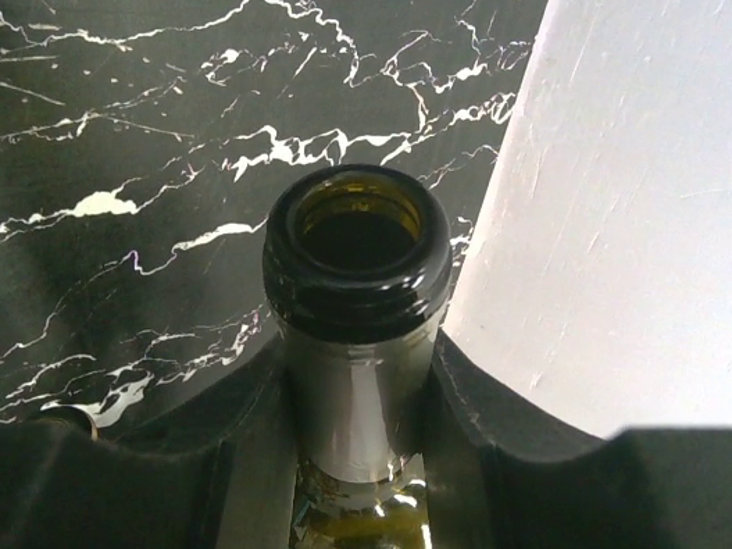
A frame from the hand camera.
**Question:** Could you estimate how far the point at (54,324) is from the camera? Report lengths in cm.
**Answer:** 24.6 centimetres.

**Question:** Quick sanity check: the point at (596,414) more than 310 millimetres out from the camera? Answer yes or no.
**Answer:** Yes.

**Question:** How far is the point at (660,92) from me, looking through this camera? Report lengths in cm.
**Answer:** 38.9 centimetres.

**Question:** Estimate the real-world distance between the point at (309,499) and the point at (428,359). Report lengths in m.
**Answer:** 0.057 metres.

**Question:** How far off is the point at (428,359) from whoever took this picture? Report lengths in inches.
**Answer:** 4.1 inches.

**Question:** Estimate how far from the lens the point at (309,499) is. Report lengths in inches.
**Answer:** 5.4 inches.

